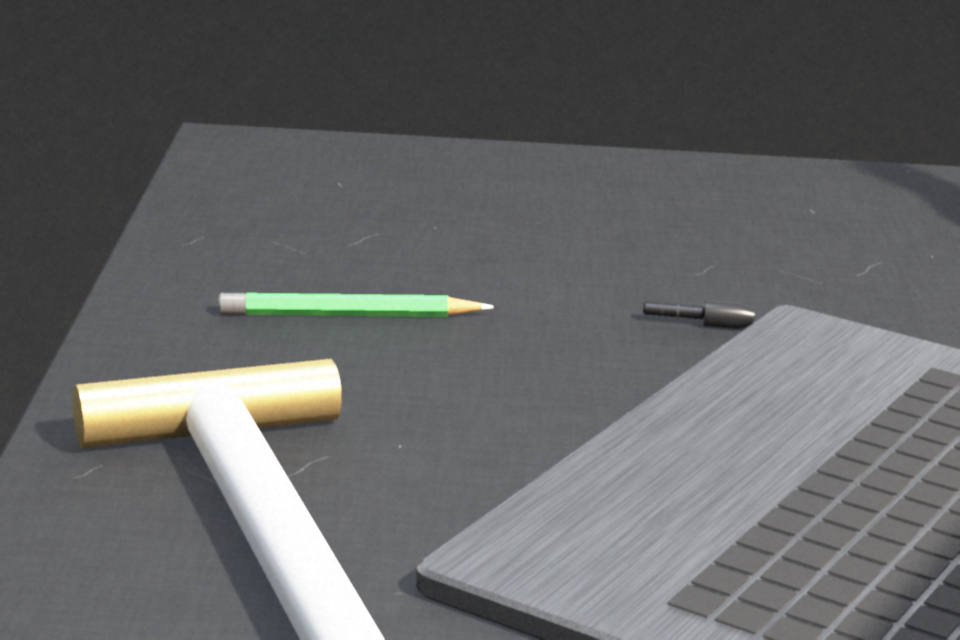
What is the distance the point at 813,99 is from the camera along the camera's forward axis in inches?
147.77

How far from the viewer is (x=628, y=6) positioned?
4.29 meters

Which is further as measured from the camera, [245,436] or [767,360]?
[767,360]

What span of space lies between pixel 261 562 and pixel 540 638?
10.7cm

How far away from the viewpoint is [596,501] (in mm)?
849

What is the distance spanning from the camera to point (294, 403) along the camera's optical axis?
0.91 meters

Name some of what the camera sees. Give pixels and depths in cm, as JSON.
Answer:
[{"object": "hammer", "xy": [245, 469], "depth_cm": 83.3}, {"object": "plug", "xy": [710, 313], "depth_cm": 104.3}]

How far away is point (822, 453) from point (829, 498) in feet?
0.13

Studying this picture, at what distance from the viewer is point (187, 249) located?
111.3 cm

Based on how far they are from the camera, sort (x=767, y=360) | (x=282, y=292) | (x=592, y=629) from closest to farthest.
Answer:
(x=592, y=629) → (x=767, y=360) → (x=282, y=292)

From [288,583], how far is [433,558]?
63 mm

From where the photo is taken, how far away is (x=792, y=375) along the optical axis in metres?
0.97

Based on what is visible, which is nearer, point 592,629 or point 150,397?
point 592,629

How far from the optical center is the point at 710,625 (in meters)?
0.77

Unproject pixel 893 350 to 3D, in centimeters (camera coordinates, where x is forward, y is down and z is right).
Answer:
(100.4, 1.4, 19.3)

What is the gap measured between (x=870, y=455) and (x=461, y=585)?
0.21 meters

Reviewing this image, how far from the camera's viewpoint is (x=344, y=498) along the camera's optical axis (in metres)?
0.87

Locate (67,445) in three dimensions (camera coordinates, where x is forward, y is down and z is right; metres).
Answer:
(0.899, 0.052, -0.173)
